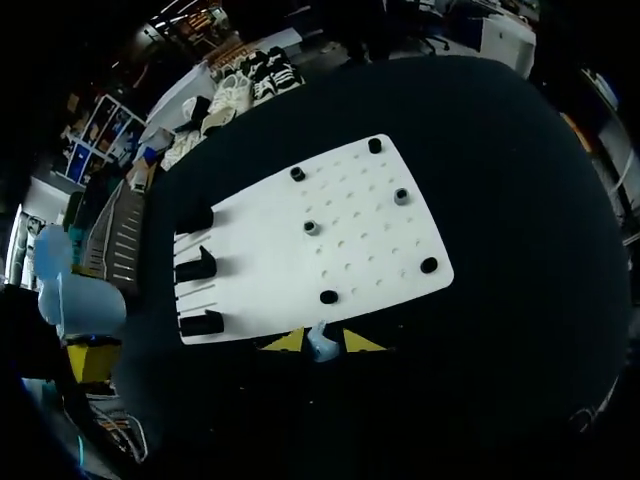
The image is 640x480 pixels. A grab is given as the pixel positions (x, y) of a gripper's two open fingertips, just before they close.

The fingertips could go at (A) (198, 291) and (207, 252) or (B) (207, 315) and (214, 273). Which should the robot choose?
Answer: A

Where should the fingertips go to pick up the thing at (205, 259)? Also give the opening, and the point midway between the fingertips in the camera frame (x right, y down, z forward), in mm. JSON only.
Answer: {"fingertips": [[193, 296], [215, 241]], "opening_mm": 68, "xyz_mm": [-132, 20, 203]}

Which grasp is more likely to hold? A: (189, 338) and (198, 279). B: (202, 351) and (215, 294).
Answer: B

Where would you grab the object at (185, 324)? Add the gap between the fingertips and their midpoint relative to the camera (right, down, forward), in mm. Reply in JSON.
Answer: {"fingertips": [[203, 305], [211, 345]], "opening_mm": 44, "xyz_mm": [-123, 78, 186]}

